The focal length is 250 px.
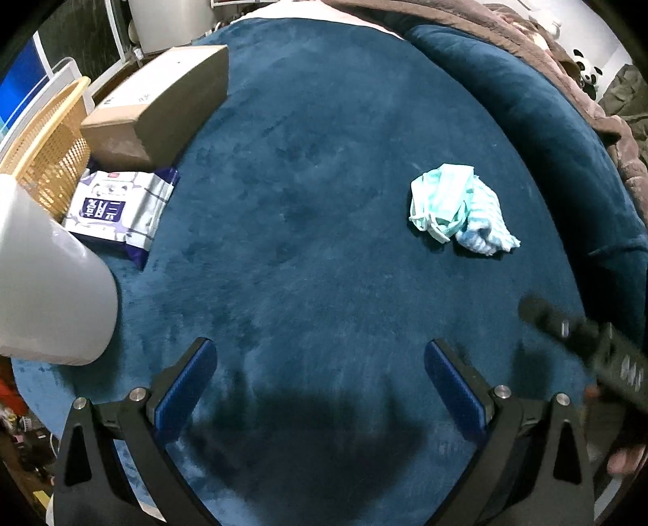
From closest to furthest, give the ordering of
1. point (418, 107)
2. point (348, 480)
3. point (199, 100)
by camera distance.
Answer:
point (348, 480), point (199, 100), point (418, 107)

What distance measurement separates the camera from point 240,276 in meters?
0.182

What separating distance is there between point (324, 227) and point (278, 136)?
116 millimetres

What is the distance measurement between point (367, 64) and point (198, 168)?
1.188ft

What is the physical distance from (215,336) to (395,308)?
0.140 m

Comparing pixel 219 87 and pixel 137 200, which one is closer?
pixel 137 200

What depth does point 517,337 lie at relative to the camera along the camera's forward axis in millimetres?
206

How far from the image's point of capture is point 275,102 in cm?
24.9

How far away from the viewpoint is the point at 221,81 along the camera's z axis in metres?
0.215

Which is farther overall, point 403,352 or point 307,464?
point 403,352

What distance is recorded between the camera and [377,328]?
186mm

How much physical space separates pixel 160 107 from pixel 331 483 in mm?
330

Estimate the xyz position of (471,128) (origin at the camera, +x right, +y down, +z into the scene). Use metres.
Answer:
(0.248, -0.236, 0.313)

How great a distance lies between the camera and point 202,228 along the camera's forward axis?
0.188 meters

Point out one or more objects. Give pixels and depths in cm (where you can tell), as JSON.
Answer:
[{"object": "cardboard box", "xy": [162, 105], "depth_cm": 14.2}, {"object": "blue pillow", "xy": [527, 121]}, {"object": "woven orange basket", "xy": [49, 150]}, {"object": "striped white-and-teal cloth", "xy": [488, 223], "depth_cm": 19.0}, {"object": "white bin", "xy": [45, 291]}, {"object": "blue plush bed cover", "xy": [304, 182], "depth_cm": 21.8}]

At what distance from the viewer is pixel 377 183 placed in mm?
234

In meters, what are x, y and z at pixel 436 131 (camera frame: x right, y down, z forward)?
(0.161, -0.195, 0.287)

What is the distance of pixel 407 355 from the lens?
0.599ft
